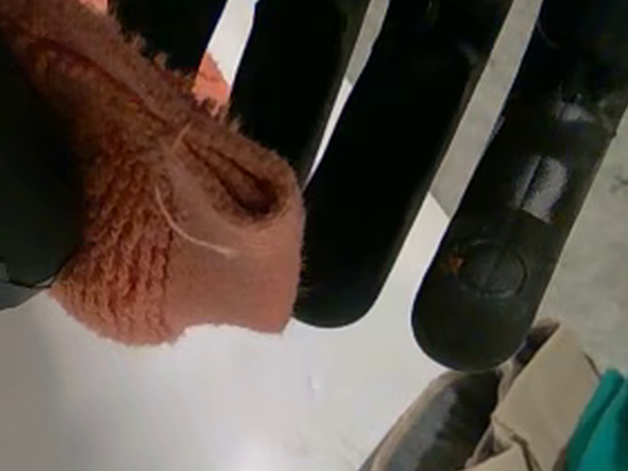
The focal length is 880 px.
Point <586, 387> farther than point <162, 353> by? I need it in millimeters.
102 millimetres
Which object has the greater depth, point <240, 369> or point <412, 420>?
Point <412, 420>
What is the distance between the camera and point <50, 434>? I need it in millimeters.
191 millimetres
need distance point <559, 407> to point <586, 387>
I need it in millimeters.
32 millimetres
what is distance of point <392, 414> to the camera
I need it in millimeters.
351 millimetres
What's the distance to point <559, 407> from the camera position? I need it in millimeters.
322 millimetres
